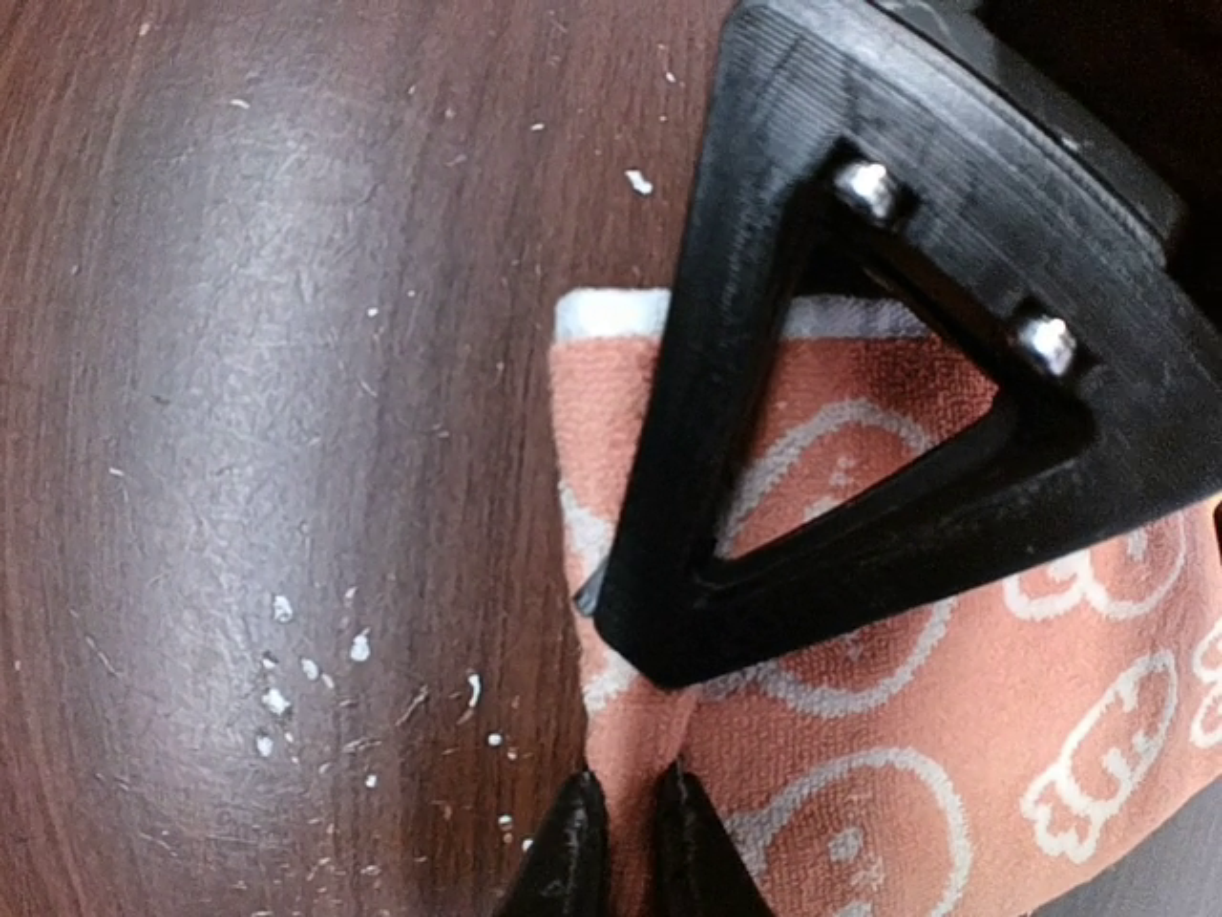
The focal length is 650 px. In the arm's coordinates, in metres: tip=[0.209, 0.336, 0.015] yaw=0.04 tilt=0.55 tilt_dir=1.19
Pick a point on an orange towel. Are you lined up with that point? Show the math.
Orange towel: pixel (969, 753)
Where the gripper would land: (624, 789)
Error right in the image ≈ 0.063 m
Error up in the image ≈ -0.002 m
Image right, in the arm's axes = (cos(yaw), sin(yaw)) = (cos(0.04), sin(0.04)) = (0.999, 0.040)
Image up, in the arm's axes = (-sin(yaw), cos(yaw)) = (-0.040, 0.999)
Move = error right × image right + error up × image up = 0.063 × (0.999, 0.040) + (-0.002) × (-0.040, 0.999) = (0.063, 0.001) m
Goal = tip + move = (0.209, 0.336) + (0.063, 0.001) = (0.272, 0.337) m
Length of the move = √(0.063² + 0.001²) = 0.063 m
Lined up (within 0.02 m)? 0.063 ≥ 0.02, so no
